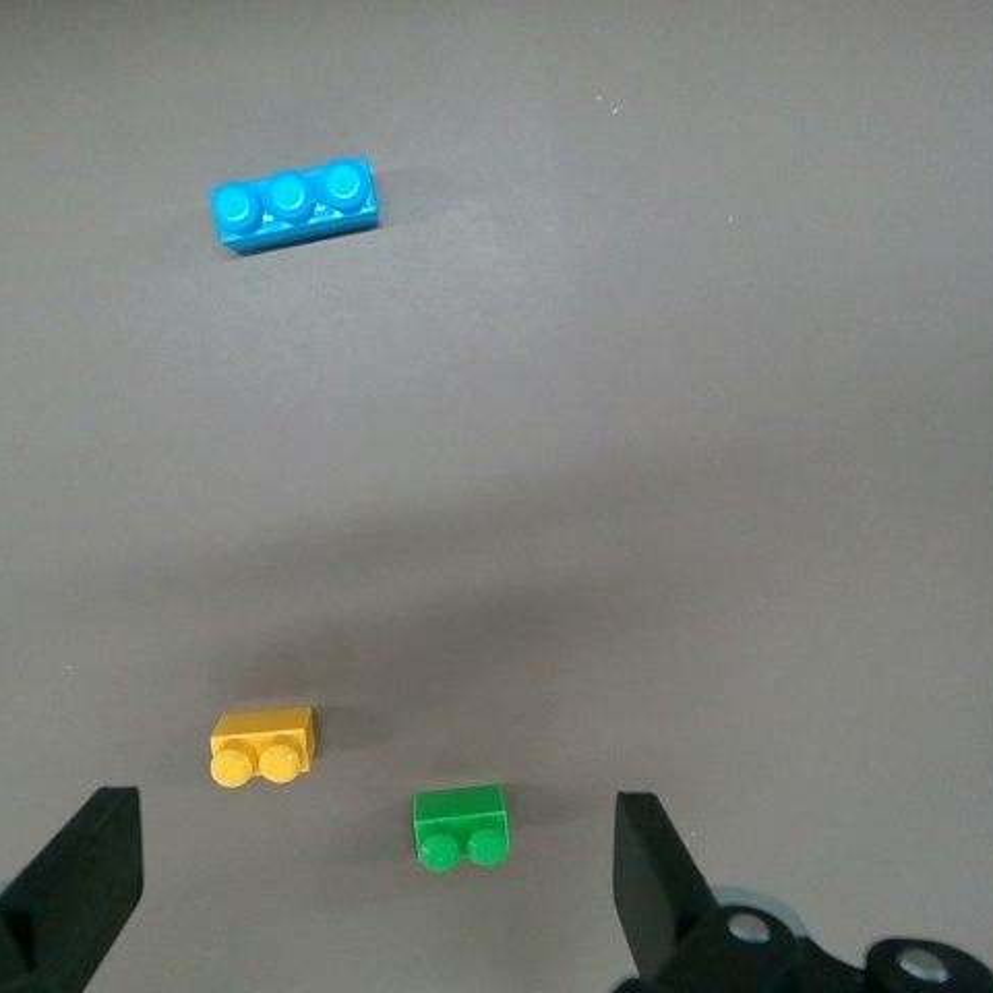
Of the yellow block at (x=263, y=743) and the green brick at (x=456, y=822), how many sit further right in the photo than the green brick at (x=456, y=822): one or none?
none

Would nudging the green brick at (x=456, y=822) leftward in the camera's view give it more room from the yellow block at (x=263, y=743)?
no

